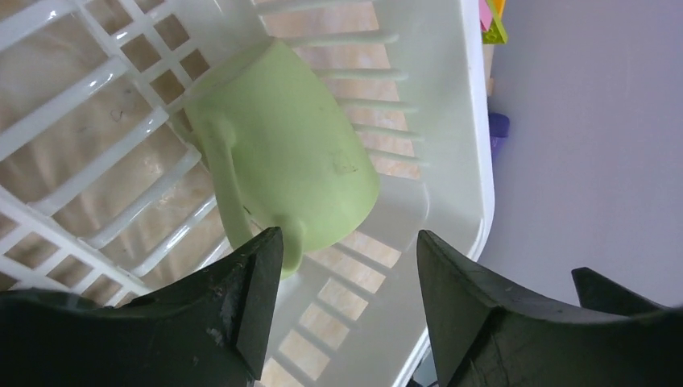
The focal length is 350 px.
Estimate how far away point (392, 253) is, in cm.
23.5
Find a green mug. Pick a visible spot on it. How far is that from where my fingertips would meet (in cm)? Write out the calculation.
Where the fingertips would meet: at (347, 238), depth ~ 14.9 cm
Green mug: at (295, 176), depth ~ 17.4 cm
Forward = object depth - fingertip depth = 17.4 - 14.9 = 2.5 cm
Right of the fingertips ~ -2.6 cm
Down from the fingertips ~ -2.8 cm
Straight-line distance = sqrt(forward**2 + right**2 + down**2) = sqrt(2.5**2 + (-2.6)**2 + (-2.8)**2) = 4.6 cm
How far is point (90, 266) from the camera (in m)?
0.18
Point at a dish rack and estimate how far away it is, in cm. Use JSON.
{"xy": [84, 89], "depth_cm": 12.4}
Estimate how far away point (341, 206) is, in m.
0.19
